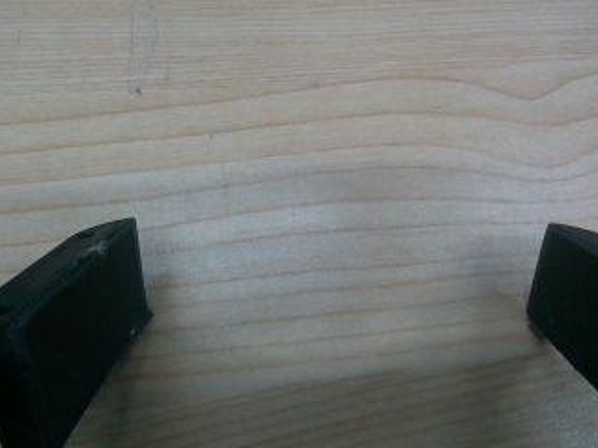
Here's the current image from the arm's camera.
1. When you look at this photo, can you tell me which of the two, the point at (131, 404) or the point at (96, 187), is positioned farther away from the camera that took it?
point at (96, 187)
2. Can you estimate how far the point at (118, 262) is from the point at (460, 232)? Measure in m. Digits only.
0.081
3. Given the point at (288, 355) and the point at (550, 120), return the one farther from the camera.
point at (550, 120)
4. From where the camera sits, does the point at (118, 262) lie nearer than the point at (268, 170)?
Yes
